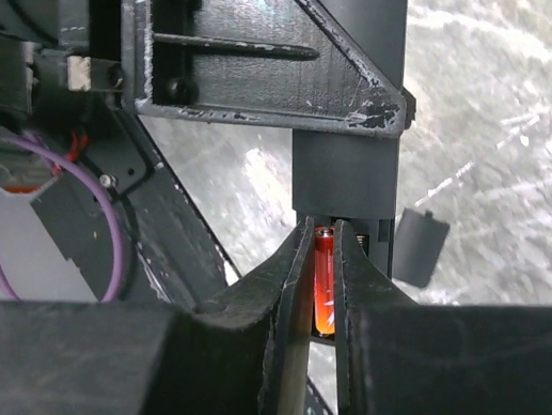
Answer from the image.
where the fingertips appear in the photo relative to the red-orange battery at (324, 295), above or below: Above.
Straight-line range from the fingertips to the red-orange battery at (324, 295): 0.9 in.
